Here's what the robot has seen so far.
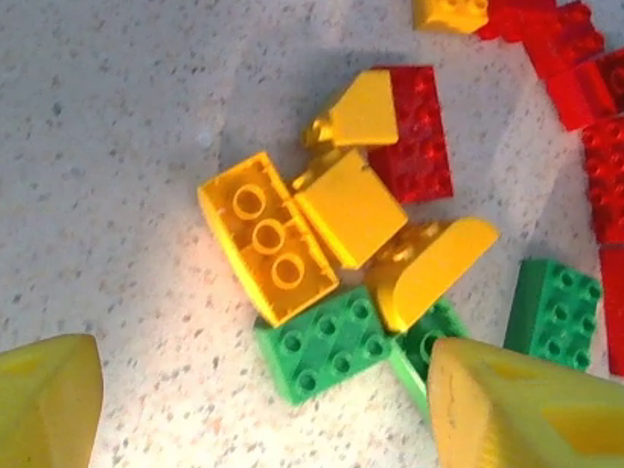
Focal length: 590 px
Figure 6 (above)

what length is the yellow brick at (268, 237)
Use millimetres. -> 64 millimeters
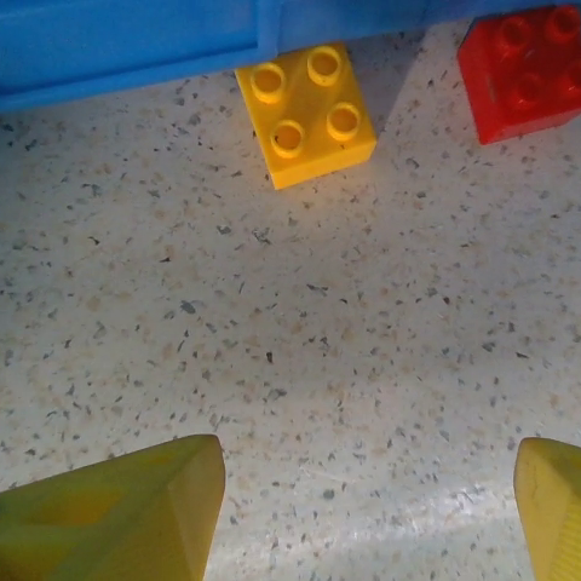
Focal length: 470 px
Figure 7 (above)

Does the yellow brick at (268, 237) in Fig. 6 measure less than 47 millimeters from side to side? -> yes
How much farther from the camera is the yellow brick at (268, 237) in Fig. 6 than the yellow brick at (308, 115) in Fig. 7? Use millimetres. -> 112 millimeters
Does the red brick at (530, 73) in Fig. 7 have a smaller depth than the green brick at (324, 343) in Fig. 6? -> yes
